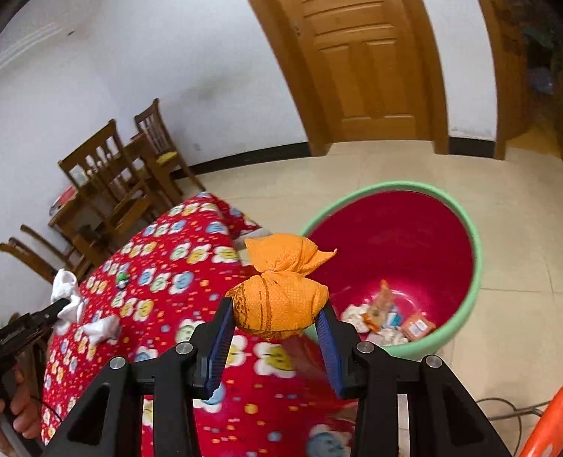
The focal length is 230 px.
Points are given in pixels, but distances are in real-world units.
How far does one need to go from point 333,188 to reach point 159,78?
5.974ft

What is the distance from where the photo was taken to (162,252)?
1.188ft

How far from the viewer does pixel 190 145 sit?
209.6 centimetres

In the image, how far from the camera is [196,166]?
2.278 meters

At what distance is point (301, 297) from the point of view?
11.4 centimetres

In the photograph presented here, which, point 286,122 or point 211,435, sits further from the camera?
point 286,122

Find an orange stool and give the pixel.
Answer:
(554, 427)

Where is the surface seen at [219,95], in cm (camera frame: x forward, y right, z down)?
(157.2, -48.0, -105.7)

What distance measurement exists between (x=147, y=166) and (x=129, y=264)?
1224 millimetres

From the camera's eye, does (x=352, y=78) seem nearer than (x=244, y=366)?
No

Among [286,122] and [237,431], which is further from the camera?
[286,122]

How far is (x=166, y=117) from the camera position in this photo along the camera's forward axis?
191.4cm

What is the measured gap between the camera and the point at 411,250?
352 millimetres

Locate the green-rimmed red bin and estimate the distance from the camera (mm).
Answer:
(467, 226), 206 mm

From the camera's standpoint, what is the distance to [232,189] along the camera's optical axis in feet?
5.799

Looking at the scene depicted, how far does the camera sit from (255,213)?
1.397 metres

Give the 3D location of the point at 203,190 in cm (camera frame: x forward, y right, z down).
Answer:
(195.4, -67.9, -33.8)

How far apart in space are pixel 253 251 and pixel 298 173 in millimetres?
1490

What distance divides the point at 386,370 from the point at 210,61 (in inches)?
75.52
